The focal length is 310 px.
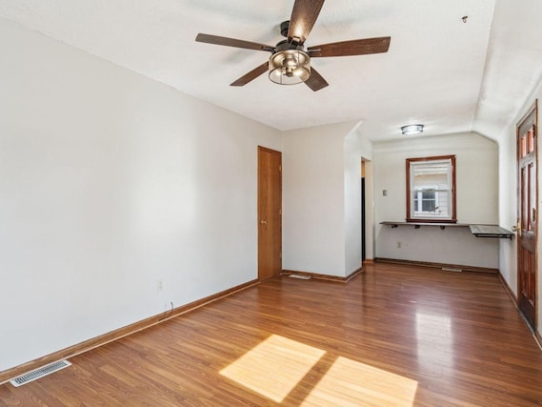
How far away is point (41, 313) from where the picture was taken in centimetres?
232

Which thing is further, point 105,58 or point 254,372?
point 105,58

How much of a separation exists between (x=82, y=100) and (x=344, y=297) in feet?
12.2

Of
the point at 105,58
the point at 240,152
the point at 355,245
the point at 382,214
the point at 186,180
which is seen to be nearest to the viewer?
the point at 105,58

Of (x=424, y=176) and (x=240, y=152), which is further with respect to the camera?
(x=424, y=176)

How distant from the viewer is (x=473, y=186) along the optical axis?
5886 mm

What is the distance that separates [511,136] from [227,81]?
3.88 m

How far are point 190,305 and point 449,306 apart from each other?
10.3 feet

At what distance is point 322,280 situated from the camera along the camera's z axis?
16.6ft

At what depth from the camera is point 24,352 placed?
2.23 metres

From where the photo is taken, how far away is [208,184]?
3.94 metres

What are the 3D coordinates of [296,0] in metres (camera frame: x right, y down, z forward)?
(0.13, -1.08, 1.64)

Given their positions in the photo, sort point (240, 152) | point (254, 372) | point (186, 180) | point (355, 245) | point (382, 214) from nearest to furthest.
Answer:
point (254, 372), point (186, 180), point (240, 152), point (355, 245), point (382, 214)

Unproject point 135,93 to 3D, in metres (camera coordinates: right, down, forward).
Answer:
(-1.36, -1.10, 3.03)

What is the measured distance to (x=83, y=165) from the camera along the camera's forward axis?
2613 millimetres

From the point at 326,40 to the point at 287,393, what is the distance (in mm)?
2621

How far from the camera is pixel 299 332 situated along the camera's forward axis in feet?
10.00

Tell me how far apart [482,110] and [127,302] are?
497 cm

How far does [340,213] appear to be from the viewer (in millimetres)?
5009

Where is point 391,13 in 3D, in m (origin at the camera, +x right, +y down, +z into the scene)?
(0.82, -1.30, 2.14)

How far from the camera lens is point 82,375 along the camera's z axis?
2.22 m

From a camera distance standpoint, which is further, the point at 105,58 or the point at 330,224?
the point at 330,224

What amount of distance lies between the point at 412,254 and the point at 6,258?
253 inches
